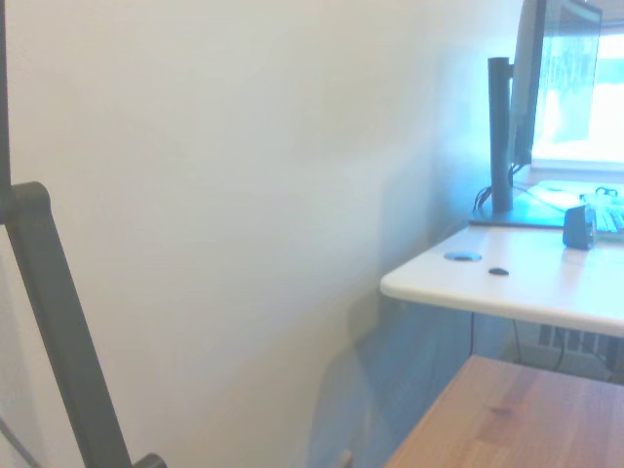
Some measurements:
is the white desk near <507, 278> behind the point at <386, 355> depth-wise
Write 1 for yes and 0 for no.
0
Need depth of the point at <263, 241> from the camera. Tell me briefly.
818 mm or so.
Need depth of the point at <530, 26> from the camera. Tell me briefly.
1054 mm or so.
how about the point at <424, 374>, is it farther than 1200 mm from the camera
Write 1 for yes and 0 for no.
1
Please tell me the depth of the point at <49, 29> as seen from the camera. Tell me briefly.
I'd say 500 mm.
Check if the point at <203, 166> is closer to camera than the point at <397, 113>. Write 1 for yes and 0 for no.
1
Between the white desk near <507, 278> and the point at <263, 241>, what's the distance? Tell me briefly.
They're about 422 mm apart.
